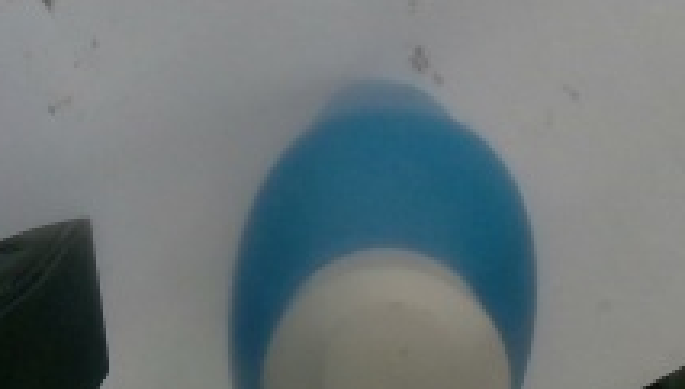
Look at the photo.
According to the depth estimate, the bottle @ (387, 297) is 0.09 metres from the camera.
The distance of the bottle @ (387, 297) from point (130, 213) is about 0.21 metres.
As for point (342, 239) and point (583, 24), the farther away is point (583, 24).
